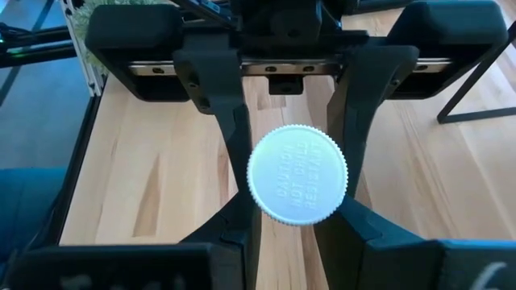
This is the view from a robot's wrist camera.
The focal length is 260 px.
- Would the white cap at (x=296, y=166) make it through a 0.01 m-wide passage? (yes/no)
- No.
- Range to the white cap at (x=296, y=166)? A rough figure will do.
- Maybe 7 cm.
